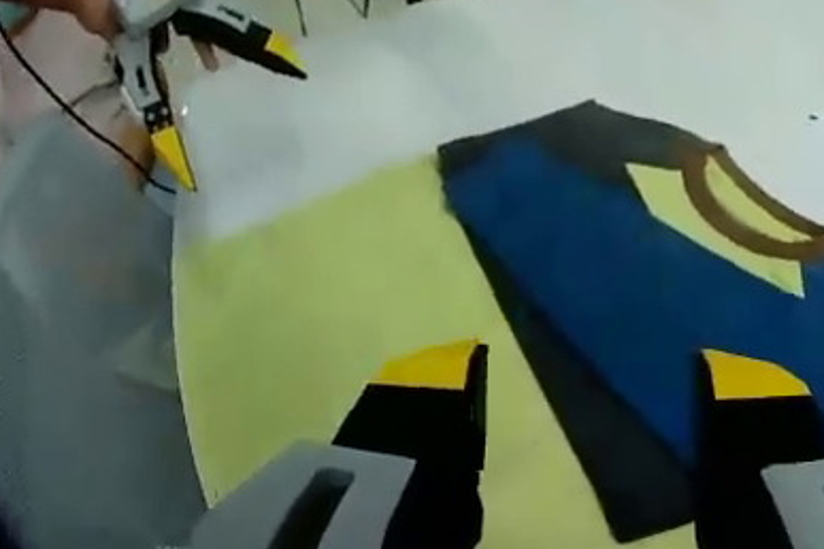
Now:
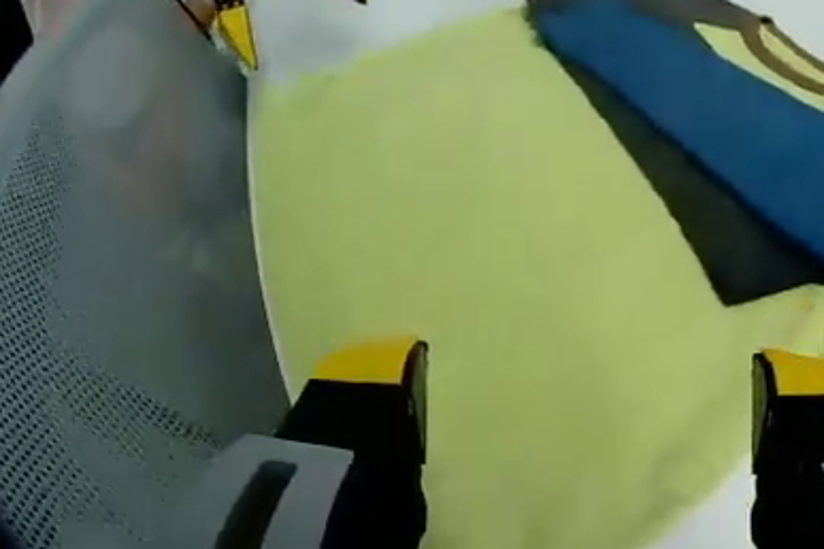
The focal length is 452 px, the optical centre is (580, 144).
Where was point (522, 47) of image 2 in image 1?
[431, 214]
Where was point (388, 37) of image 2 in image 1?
[303, 191]
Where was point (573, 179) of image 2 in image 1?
hidden
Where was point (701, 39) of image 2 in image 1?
[633, 189]
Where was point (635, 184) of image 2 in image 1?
[534, 406]
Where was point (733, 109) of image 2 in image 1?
[658, 298]
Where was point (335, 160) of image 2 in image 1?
[246, 351]
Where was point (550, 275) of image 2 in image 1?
hidden
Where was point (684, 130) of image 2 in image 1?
[595, 337]
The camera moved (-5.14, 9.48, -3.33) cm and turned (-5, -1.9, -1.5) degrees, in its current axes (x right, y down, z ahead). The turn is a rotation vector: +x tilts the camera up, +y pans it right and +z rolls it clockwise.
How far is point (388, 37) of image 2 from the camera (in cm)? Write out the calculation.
In image 1: (303, 191)
Lens distortion: too large to triangulate
Depth by eye ≈ 35.2 cm
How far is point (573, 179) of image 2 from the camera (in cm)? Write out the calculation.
In image 1: hidden, so can't triangulate
Depth by eye ≈ 25.0 cm
